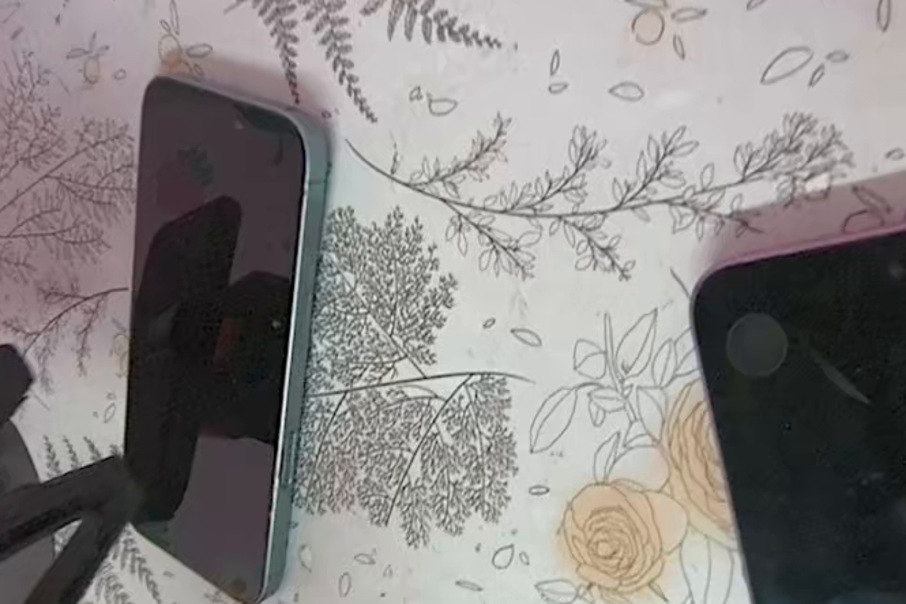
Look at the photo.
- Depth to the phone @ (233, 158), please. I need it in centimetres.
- It's roughly 26.5 centimetres from the lens.
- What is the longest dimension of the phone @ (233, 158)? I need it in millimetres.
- It's 147 millimetres long.
